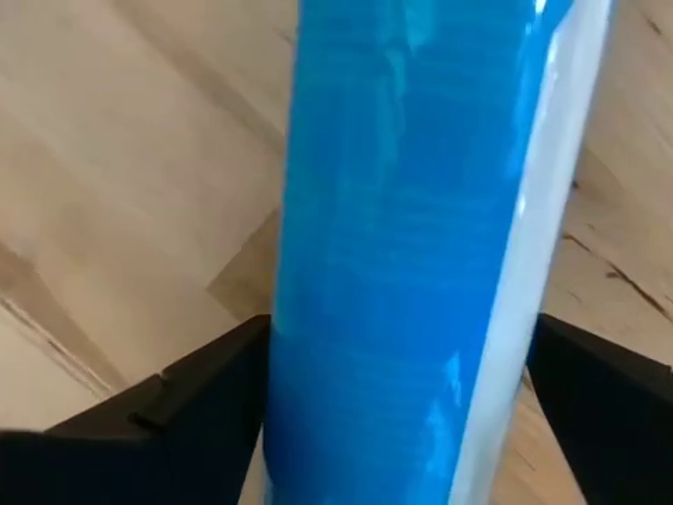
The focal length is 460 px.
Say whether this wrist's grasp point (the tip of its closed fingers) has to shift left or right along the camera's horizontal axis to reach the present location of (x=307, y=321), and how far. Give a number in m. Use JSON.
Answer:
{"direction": "left", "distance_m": 0.021}

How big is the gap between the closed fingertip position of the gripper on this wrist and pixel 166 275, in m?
0.058

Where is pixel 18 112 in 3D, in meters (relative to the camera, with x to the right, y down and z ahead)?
(-0.072, -0.032, 0.107)

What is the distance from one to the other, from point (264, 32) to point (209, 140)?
2.5cm

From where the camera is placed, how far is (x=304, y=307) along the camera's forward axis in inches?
3.06

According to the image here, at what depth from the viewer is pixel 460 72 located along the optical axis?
62 mm

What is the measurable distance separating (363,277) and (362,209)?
0.42 inches

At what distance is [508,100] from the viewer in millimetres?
63

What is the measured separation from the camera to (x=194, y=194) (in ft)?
0.336

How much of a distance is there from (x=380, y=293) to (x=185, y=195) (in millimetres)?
54

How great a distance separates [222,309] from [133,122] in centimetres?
4.6

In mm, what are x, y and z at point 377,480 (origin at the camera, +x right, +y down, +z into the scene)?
(7, 40, 79)

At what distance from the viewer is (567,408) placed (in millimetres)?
86

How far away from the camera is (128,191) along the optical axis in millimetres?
106

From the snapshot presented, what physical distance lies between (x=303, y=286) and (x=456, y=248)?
26 millimetres

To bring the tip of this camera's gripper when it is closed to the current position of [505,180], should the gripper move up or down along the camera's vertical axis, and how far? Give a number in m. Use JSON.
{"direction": "up", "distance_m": 0.030}

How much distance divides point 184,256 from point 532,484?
3.78 inches

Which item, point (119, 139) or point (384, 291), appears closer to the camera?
point (384, 291)

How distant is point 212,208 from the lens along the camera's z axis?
4.03 inches

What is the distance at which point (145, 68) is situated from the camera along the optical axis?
98 mm

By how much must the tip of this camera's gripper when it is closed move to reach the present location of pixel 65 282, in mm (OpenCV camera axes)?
(-84, -12, 7)

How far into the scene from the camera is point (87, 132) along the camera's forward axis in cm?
10.4

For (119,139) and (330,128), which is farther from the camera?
(119,139)

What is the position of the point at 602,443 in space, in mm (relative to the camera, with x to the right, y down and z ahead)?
(46, 33, 76)
